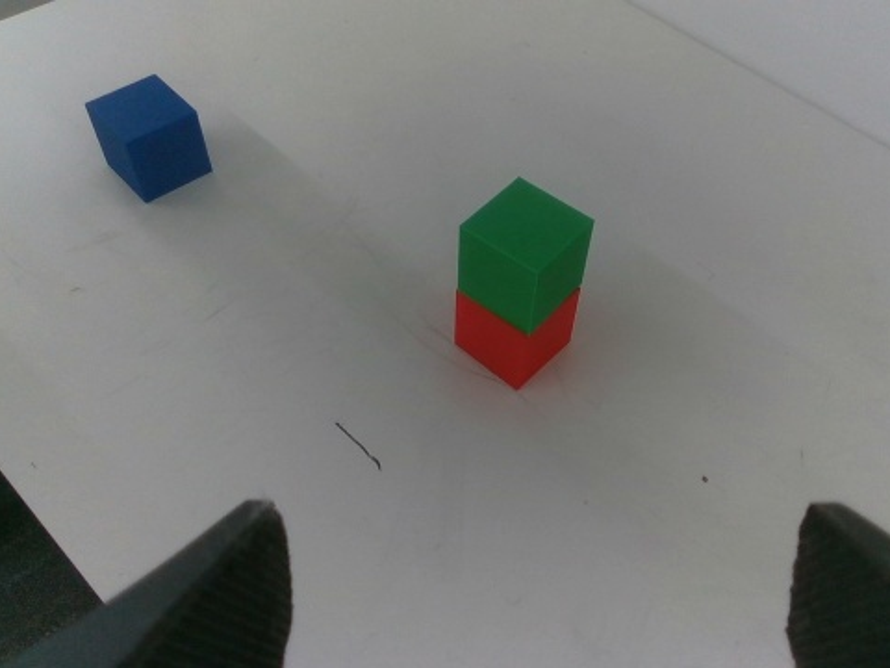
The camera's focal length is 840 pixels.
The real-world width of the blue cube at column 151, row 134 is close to 6.6 centimeters.
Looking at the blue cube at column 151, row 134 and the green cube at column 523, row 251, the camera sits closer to the green cube.
